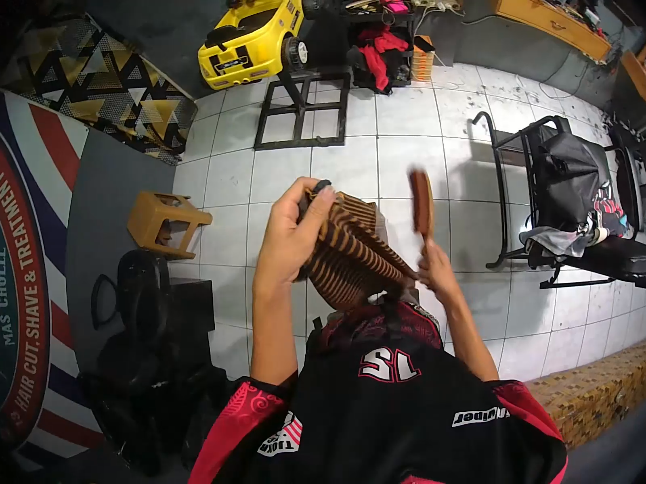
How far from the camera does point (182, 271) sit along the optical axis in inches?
64.23

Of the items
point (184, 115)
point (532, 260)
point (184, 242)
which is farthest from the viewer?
point (184, 115)

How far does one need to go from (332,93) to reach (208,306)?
1628 millimetres

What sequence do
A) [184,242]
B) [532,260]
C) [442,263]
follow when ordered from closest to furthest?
[442,263]
[532,260]
[184,242]

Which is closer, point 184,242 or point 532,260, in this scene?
point 532,260

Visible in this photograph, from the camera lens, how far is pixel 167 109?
147.7cm

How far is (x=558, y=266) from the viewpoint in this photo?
539 millimetres

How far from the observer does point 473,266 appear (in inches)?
45.96

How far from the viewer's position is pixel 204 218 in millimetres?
1548

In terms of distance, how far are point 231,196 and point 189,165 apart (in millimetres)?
573

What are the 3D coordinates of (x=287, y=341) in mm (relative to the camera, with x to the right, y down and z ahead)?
(-47, 132, 310)

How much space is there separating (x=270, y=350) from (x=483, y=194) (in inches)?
53.61

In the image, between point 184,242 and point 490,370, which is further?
point 184,242

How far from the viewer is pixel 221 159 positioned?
161.8 cm

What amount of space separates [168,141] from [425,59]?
1949 mm

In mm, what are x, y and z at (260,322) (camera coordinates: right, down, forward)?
(-74, 93, 272)

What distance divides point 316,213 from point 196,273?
162.8cm

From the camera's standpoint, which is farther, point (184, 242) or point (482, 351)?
point (184, 242)

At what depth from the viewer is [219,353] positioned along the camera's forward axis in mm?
1535

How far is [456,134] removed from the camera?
1.231 m

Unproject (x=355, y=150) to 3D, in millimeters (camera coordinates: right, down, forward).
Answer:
(185, -536, 1374)

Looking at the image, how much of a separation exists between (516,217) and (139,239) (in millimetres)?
2190

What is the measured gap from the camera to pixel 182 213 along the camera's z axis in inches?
53.45
